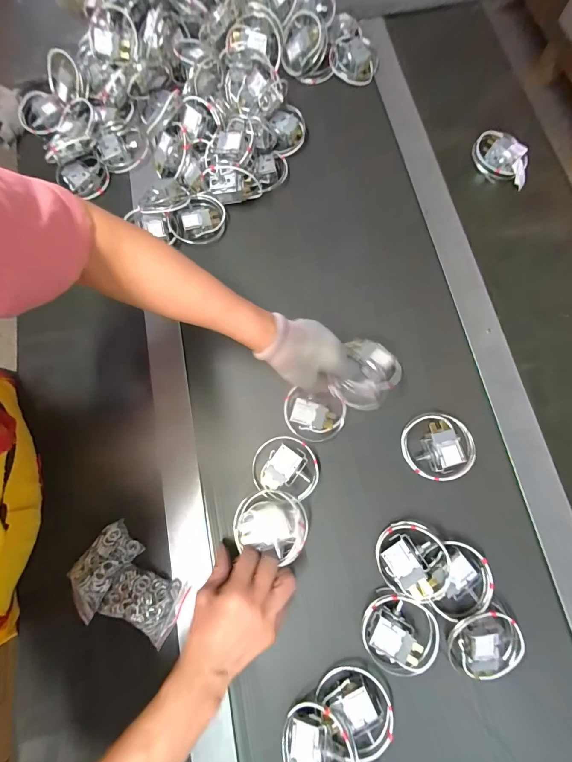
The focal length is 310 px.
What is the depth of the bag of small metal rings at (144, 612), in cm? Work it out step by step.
Edge pixels: (112, 583), (176, 623)
Actual span ≈ 8.6 cm
Span in the image = √((176 − 112)² + (623 − 583)²) = 75 px
Distance = focal length × actual span ÷ span in the image = 310 × 8.6 ÷ 75 = 35.5 cm
